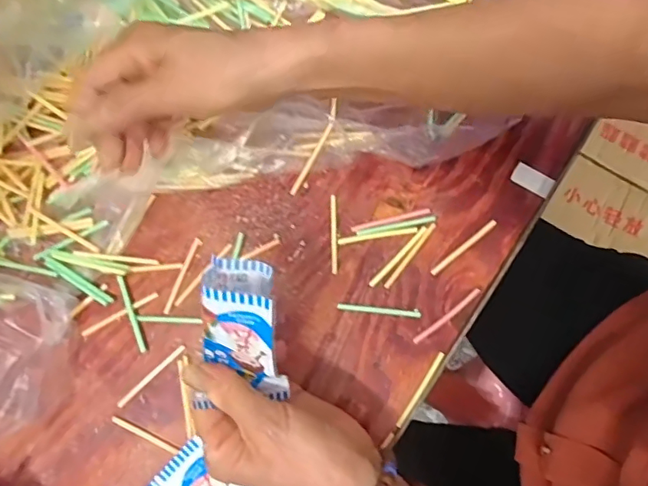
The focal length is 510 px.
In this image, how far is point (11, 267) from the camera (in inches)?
15.45

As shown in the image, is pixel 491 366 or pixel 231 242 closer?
pixel 231 242

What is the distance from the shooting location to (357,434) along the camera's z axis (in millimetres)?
315

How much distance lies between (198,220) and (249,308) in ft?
0.552

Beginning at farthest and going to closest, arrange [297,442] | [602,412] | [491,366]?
[491,366], [602,412], [297,442]

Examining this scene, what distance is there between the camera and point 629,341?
391mm

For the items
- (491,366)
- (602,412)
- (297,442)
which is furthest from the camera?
(491,366)

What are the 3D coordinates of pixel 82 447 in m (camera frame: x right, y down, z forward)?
(-0.173, 0.147, 0.374)

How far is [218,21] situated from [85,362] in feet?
0.963

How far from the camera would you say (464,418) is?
0.607 meters

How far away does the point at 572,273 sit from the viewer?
0.531 m

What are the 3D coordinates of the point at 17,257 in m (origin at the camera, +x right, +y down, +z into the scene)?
(-0.237, 0.012, 0.405)

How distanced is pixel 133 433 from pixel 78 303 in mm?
103

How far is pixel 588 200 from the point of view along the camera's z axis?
0.750 meters

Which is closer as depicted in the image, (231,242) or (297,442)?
(297,442)

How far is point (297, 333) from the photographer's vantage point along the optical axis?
0.382m

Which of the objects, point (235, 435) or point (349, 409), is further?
point (349, 409)

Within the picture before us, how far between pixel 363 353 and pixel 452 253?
0.102m

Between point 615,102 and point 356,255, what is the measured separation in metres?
0.202

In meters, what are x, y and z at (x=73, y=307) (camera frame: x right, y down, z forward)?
(-0.182, 0.047, 0.378)

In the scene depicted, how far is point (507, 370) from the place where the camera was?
0.532m

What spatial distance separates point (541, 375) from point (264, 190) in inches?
13.69

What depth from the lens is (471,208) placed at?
15.43 inches
